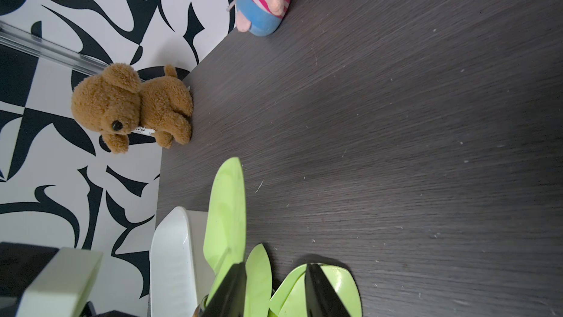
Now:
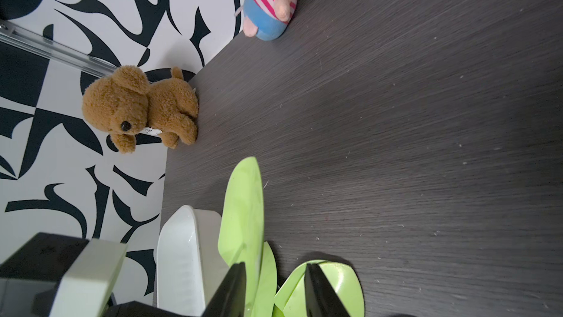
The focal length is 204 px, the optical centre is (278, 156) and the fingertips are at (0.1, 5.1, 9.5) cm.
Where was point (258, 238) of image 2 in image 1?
[242, 242]
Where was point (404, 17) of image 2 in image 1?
[401, 9]
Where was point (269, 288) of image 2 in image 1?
[263, 292]
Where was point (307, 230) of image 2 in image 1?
[303, 231]
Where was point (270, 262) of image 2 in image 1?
[265, 264]
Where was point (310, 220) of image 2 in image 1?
[305, 222]
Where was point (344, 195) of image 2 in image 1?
[340, 195]
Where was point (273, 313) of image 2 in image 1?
out of view
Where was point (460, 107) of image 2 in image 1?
[462, 102]
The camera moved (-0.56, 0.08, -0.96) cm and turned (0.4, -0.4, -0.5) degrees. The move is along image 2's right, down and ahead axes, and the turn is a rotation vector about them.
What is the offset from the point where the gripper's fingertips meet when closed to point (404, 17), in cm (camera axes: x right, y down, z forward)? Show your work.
Same point in image 1: (401, 9)
Lens distortion: small
With the camera's turn undone = (401, 9) rotated by (-0.4, 0.4, 0.5) degrees = (404, 12)
Disparity in y = 12 − 17 = -5 px, too small to triangulate
Depth ≈ 22.0 cm
Right of the camera ≈ 13.6 cm
Down from the camera ≈ -14.1 cm
Offset = (right, down, depth) − fingertips = (13.6, -14.1, 22.0) − (0.1, 5.1, 9.5) = (13.5, -19.2, 12.5) cm
Would closing now pinch that exact spot? no
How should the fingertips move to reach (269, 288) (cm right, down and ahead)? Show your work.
Same point in image 1: (263, 292)
Lens distortion: small
With the camera's turn undone = (263, 292) rotated by (-0.4, 0.4, 0.5) degrees = (263, 294)
Disparity in x = 263 − 269 = -6 px, too small to triangulate
Depth ≈ 26.5 cm
Right of the camera ≈ -1.2 cm
Down from the camera ≈ 16.0 cm
Offset = (right, down, depth) − fingertips = (-1.2, 16.0, 26.5) − (0.1, 5.1, 9.5) = (-1.3, 10.9, 17.0) cm
Would closing now pinch that exact spot? no
